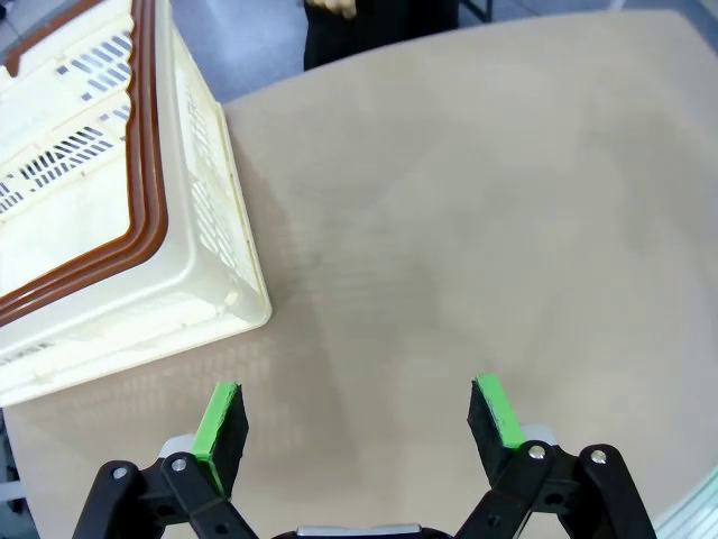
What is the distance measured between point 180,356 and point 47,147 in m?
0.273

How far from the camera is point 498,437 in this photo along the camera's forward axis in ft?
0.337

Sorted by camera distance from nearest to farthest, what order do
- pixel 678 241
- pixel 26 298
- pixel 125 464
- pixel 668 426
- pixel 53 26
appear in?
pixel 125 464 → pixel 26 298 → pixel 53 26 → pixel 668 426 → pixel 678 241

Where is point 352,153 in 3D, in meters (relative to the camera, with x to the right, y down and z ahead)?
(-0.005, -0.120, 0.389)

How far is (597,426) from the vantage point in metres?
0.310

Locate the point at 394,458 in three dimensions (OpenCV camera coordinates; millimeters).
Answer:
(30, 153, 316)

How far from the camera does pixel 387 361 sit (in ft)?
1.106

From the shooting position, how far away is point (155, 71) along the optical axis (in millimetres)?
188

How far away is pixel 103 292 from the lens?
17.0 cm

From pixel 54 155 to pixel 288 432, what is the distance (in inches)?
15.17

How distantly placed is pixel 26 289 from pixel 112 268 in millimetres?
58

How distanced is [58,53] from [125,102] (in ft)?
0.324

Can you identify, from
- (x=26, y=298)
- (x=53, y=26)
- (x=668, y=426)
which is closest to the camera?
(x=26, y=298)

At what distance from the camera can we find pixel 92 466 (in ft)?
1.047

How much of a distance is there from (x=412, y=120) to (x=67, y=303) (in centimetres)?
35.0

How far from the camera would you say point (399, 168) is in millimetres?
382

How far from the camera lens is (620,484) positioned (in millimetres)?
73

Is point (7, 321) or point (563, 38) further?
point (563, 38)

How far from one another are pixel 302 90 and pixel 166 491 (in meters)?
0.417

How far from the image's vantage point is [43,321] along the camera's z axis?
0.559ft

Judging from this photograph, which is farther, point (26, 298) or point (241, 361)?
point (241, 361)

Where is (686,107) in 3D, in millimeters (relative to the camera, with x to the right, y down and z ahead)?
(456, -234, 396)

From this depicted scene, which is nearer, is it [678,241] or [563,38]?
[678,241]
